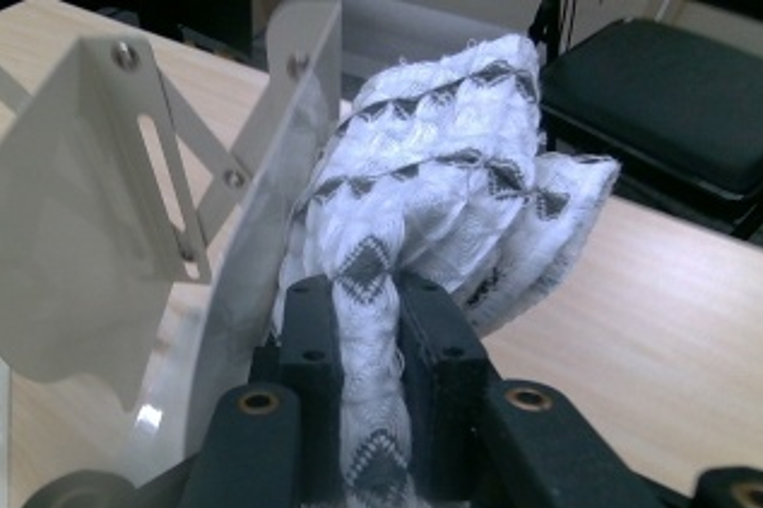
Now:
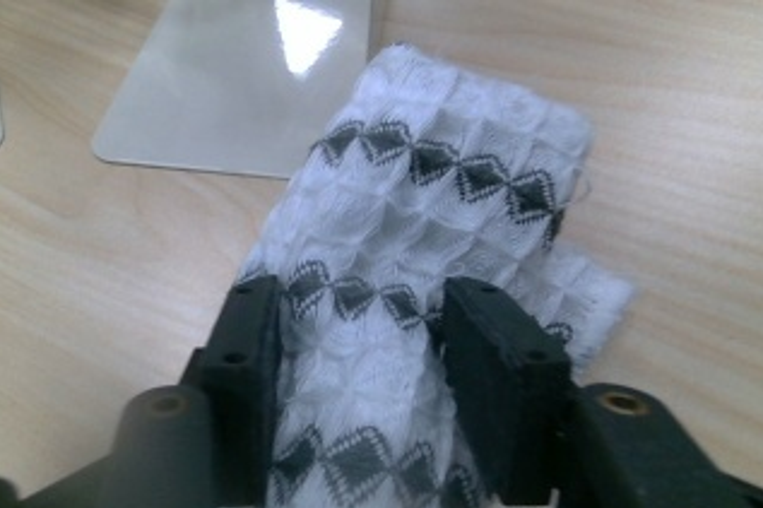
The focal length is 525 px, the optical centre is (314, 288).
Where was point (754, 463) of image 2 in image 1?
out of view
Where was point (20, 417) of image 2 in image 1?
out of view
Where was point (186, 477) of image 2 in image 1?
on the gripper
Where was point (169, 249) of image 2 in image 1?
out of view
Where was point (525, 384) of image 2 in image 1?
on the gripper
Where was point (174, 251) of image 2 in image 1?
out of view
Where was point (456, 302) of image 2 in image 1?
on the gripper
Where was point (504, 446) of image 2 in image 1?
on the gripper
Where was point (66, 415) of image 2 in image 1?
out of view
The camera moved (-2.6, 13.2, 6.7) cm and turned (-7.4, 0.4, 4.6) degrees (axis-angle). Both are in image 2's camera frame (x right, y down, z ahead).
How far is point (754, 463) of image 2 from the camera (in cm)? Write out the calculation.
In image 1: out of view, so can't triangulate
Depth by eye ≈ 10.7 cm
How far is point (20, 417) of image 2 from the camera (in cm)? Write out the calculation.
In image 1: out of view, so can't triangulate
Depth by eye ≈ 12.1 cm
